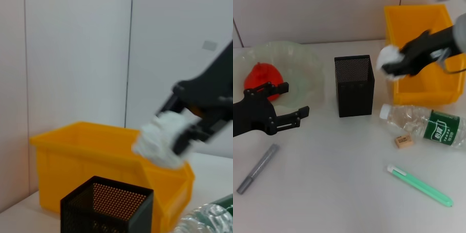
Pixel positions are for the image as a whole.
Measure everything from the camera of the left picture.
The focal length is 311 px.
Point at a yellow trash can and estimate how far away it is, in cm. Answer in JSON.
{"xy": [87, 163], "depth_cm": 42.4}
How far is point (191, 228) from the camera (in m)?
0.369
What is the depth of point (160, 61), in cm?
80.4
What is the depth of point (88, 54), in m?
0.665
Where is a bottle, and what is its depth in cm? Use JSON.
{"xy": [211, 222], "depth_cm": 37.7}
